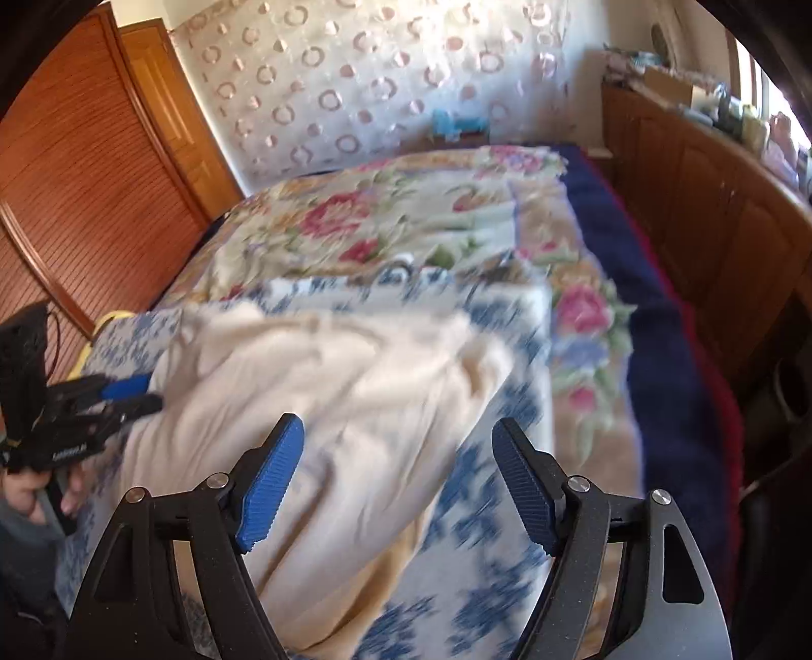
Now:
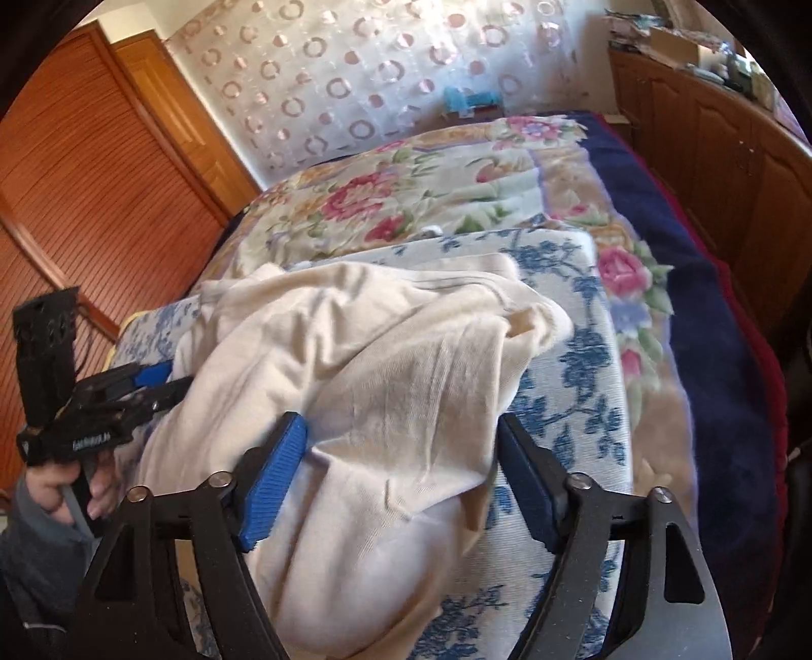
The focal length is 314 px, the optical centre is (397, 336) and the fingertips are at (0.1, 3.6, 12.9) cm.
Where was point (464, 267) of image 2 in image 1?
[421, 320]
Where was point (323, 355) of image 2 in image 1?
[296, 387]
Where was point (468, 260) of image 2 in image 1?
[425, 314]
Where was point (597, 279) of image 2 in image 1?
[542, 336]
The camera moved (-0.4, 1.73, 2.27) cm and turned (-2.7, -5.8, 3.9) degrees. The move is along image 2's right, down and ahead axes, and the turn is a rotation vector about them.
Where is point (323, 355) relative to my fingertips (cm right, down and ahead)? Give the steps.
In image 1: (296, 387)
Lens distortion: too large to triangulate
Depth ≈ 13.1 cm
Right of the camera = (x − centre x) × depth ÷ focal length = (323 − 397) × 13.1 ÷ 314 = -3.1 cm
Down from the camera = (y − centre y) × depth ÷ focal length = (355 − 336) × 13.1 ÷ 314 = 0.8 cm
From the fingertips = (right, down, depth) − fingertips = (-3.1, 0.8, 13.1) − (0.1, 3.6, 12.9) = (-3.2, -2.8, 0.2) cm
Between the fingers? no
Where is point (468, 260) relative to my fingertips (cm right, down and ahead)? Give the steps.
In image 1: (425, 314)
Lens distortion: too large to triangulate
Depth ≈ 16.8 cm
Right of the camera ≈ 3.9 cm
Down from the camera ≈ -4.2 cm
From the fingertips = (right, down, depth) − fingertips = (3.9, -4.2, 16.8) − (0.1, 3.6, 12.9) = (3.8, -7.8, 3.9) cm
Between the fingers? no
